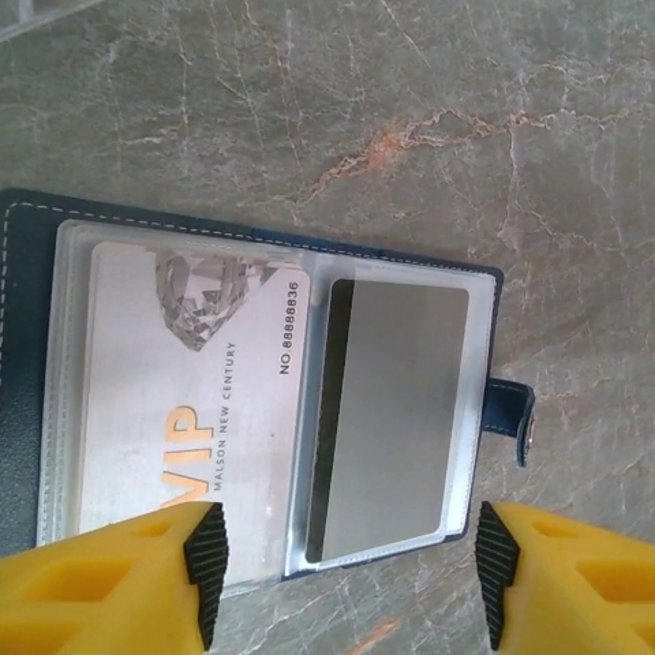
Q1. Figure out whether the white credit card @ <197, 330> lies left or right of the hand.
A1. Left, no doubt.

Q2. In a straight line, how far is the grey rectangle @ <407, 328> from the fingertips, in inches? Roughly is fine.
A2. Close to 3 in.

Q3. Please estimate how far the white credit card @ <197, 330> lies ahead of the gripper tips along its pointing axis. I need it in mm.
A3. I'd say 49 mm.

